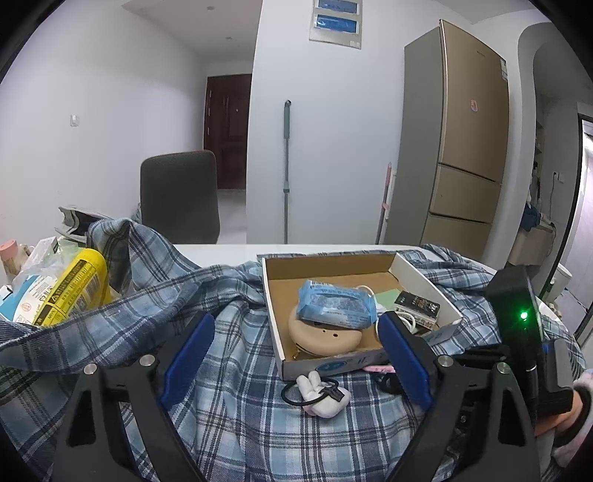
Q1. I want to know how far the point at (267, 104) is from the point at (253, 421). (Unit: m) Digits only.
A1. 1.410

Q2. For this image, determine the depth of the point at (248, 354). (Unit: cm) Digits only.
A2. 22.8

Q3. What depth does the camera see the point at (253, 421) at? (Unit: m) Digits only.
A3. 0.157

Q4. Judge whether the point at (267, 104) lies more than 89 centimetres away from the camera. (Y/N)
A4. Y.

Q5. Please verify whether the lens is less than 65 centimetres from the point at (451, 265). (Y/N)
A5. Y.

